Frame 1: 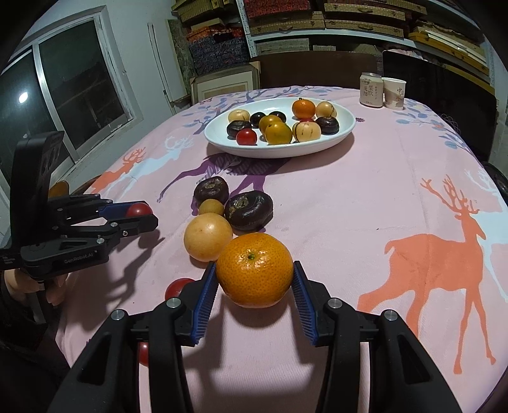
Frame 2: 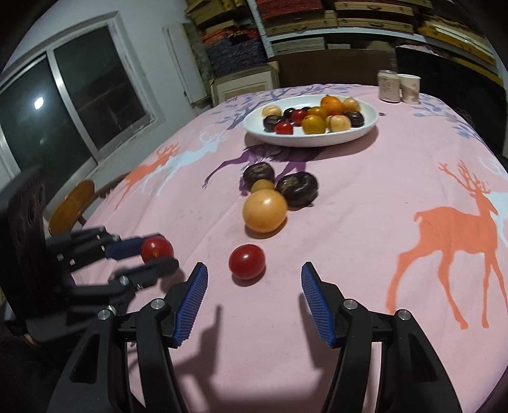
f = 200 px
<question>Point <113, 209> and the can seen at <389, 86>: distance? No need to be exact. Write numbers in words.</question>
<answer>seven hundred twenty-five millimetres</answer>
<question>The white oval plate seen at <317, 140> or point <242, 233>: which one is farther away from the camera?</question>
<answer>the white oval plate seen at <317, 140></answer>
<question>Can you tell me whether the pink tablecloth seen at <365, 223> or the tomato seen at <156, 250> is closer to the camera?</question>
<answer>the tomato</answer>
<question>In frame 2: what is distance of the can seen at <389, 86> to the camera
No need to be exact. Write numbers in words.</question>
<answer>three hundred thirty-six millimetres</answer>
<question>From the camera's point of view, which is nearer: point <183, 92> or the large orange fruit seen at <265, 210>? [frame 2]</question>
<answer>the large orange fruit seen at <265, 210></answer>
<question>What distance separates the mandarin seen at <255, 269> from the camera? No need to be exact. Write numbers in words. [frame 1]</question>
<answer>one hundred one millimetres</answer>
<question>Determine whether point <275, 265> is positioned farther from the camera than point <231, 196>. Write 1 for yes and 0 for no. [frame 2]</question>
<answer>0</answer>
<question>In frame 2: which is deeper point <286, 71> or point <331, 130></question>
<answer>point <286, 71></answer>
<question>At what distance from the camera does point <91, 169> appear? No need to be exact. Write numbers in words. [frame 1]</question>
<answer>nine hundred thirty-seven millimetres</answer>
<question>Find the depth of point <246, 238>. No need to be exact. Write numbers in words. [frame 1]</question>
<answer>one hundred sixteen millimetres</answer>
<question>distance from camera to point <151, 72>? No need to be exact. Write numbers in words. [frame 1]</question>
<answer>one thousand sixty millimetres</answer>
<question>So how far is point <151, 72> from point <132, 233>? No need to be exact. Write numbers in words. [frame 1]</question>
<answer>one thousand six hundred twenty-three millimetres</answer>
